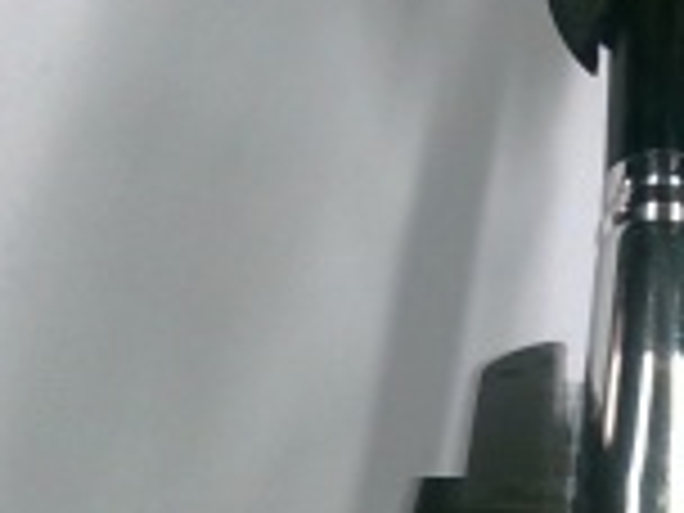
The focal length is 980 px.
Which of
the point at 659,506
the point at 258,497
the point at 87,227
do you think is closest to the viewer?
the point at 659,506

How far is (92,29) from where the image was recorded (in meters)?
0.205

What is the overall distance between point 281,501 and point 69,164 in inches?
2.91

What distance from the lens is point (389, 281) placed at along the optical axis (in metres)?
0.181

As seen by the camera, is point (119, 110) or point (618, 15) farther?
point (119, 110)

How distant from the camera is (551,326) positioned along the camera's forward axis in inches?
6.89

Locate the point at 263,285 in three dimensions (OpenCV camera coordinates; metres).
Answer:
(-0.013, 0.006, 0.183)

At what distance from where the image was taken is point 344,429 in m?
0.171

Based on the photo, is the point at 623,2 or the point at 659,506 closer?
the point at 659,506

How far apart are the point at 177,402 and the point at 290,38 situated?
75 mm

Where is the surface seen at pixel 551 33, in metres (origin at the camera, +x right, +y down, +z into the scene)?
(0.042, -0.045, 0.198)

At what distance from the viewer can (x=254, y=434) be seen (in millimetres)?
172

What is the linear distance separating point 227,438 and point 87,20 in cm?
8.7

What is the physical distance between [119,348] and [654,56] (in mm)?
111

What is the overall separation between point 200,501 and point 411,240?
5.9 cm

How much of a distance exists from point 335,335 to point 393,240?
0.021 meters

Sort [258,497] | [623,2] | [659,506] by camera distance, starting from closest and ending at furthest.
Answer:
[659,506], [623,2], [258,497]

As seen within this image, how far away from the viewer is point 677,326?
94 millimetres

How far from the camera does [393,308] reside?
0.587 ft

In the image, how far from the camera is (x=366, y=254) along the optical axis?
18.3 cm

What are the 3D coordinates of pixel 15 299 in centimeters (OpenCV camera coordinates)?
(-5.5, 0.8, 18.5)

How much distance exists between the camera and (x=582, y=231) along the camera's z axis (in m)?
0.181

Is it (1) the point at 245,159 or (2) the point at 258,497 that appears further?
(1) the point at 245,159
